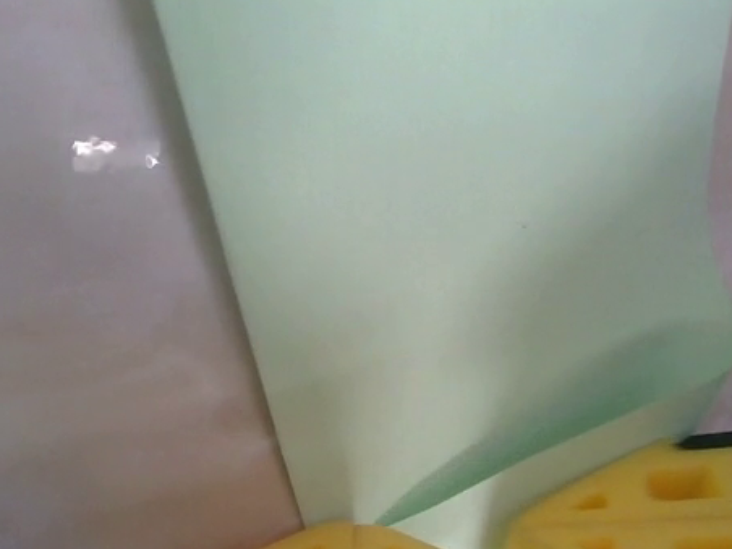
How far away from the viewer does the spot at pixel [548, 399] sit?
11.2 cm
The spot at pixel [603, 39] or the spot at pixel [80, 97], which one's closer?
The spot at pixel [80, 97]
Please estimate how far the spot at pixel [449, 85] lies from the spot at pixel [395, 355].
3.7 cm
